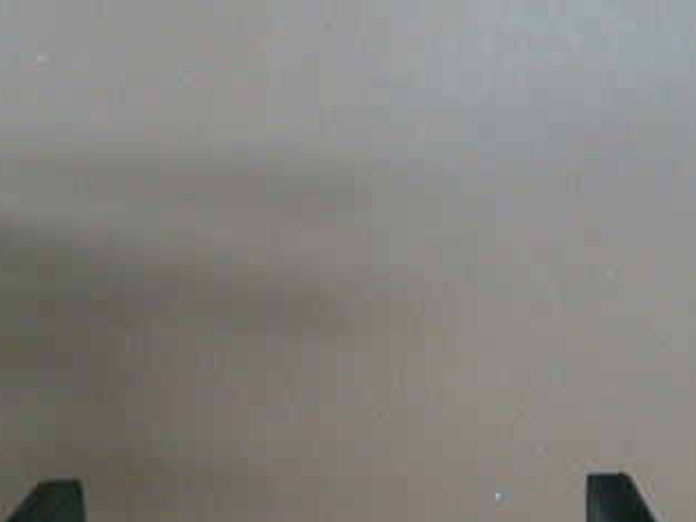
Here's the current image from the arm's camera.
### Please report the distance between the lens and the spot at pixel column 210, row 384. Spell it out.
sixty-two centimetres

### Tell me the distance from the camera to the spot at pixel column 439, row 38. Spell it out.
fifty-five centimetres

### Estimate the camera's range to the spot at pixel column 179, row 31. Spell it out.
fifty-six centimetres

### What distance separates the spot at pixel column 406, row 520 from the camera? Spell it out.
sixty-three centimetres

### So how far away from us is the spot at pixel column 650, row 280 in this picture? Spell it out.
fifty-seven centimetres

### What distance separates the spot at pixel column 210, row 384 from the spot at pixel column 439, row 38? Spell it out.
twenty-nine centimetres

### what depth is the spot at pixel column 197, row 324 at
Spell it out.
sixty-one centimetres

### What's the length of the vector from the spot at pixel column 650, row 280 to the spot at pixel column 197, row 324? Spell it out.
thirty-one centimetres

